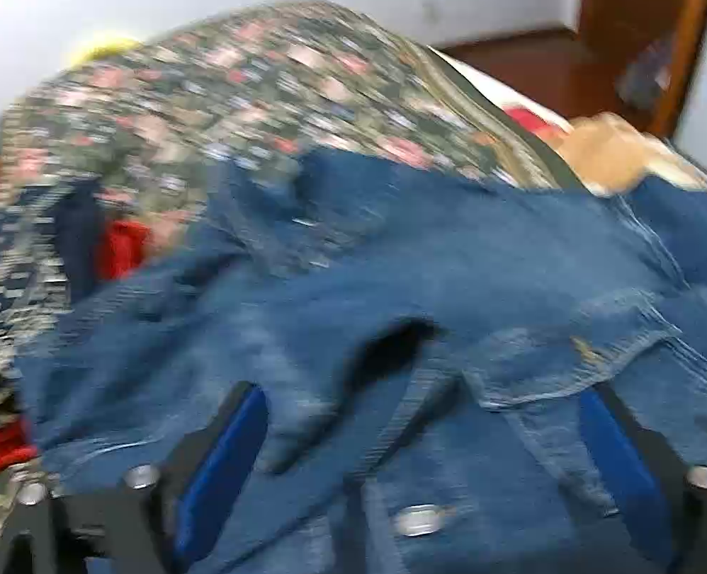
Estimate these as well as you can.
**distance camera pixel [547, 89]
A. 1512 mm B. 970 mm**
A. 1512 mm

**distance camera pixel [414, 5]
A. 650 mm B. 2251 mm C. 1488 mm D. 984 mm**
C. 1488 mm

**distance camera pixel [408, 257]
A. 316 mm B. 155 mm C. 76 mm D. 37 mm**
A. 316 mm

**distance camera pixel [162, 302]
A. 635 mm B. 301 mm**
B. 301 mm

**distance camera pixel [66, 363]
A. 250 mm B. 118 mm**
A. 250 mm

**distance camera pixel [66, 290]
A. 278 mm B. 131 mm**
A. 278 mm

